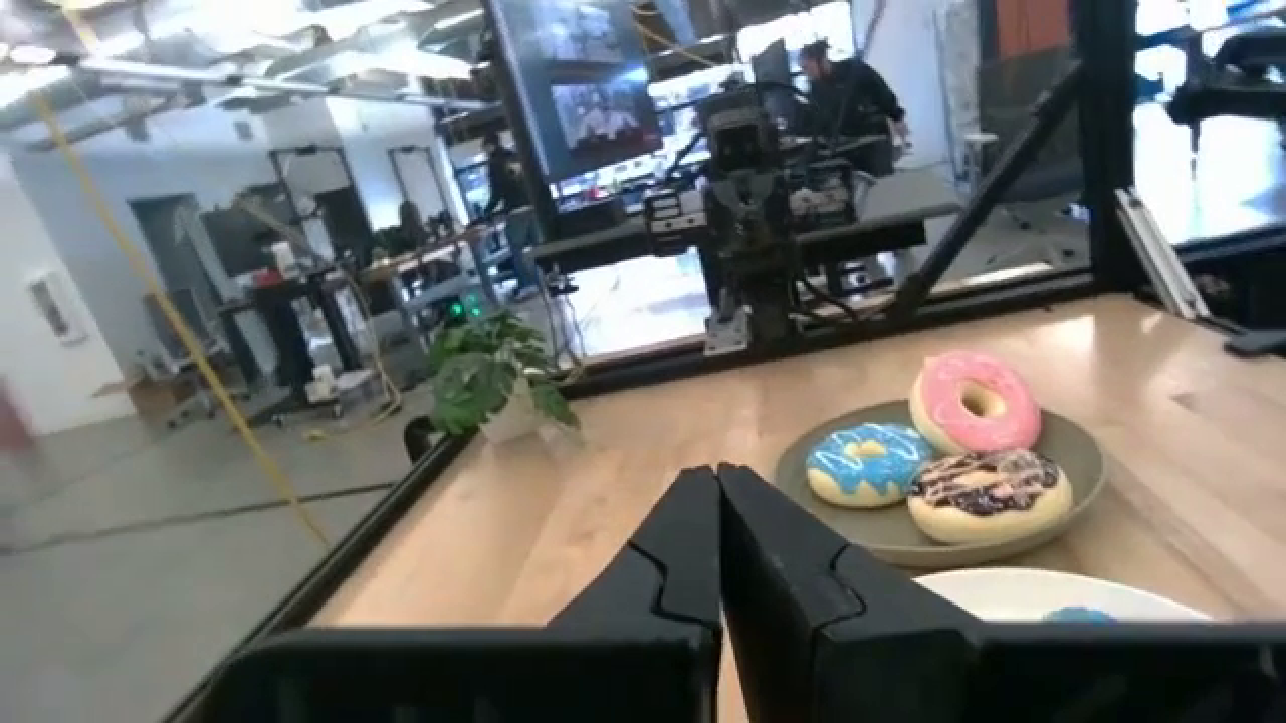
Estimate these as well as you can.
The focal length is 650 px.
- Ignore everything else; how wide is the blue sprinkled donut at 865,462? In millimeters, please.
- about 71 millimeters
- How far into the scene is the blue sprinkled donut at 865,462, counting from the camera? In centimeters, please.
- about 42 centimeters
